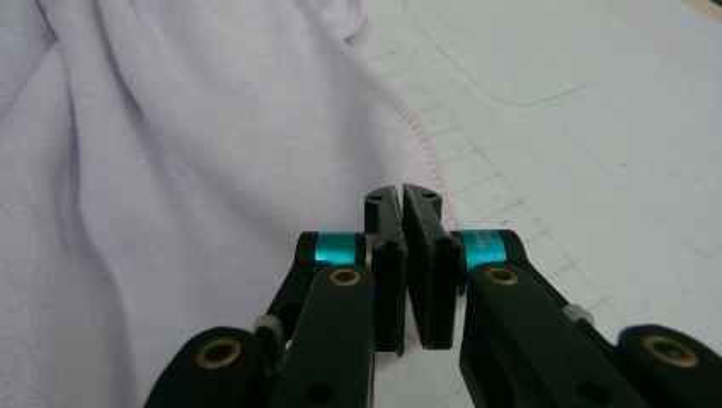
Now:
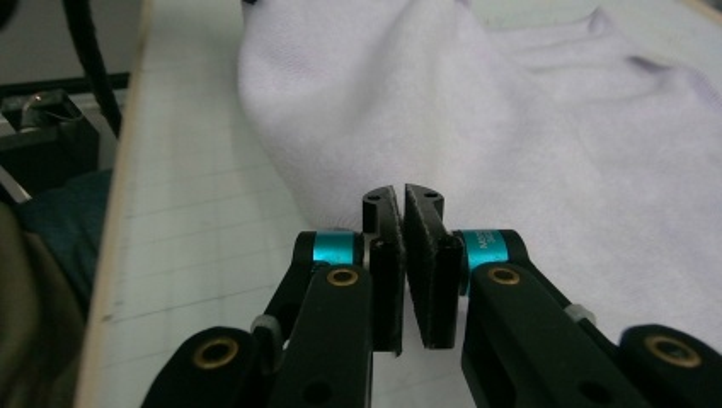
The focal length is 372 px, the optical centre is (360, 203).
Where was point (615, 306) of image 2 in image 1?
[435, 125]
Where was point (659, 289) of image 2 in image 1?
[471, 109]
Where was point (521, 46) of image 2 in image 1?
out of view
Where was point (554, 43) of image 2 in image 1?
out of view
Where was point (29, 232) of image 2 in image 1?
out of view
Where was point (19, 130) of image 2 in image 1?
out of view
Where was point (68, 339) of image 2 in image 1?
out of view
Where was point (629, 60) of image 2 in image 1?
out of view
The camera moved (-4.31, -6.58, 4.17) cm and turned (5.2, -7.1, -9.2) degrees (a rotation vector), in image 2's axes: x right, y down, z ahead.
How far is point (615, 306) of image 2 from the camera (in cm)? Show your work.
Match in image 1: (435, 125)
Lens distortion: small
Without the rotation = (435, 125) rotated by (-5.2, 7.1, 9.2) degrees = (492, 174)
Disparity in y = 174 - 306 = -132 px
Pixels from centre = 174 - 203 = -29 px
Depth = (focal length × move down - pixels from centre × move ahead) / disparity = (372 × (-6.58) - (-29) × 4.17) / (-132) = (-2447.76 - (-120.93)) / (-132) = -2326.83 / (-132) = 17.6 cm
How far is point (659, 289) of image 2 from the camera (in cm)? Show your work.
Match in image 1: (471, 109)
Lens distortion: small
Without the rotation = (471, 109) rotated by (-5.2, 7.1, 9.2) degrees = (532, 164)
Disparity in x = 532 - 659 = -127 px
Pixels from centre = 532 - 360 = 172 px
Depth = (focal length × move right - pixels from centre × move ahead) / disparity = (372 × (-4.31) - 172 × 4.17) / (-127) = (-1603.32 - 717.24) / (-127) = -2320.56 / (-127) = 18.3 cm
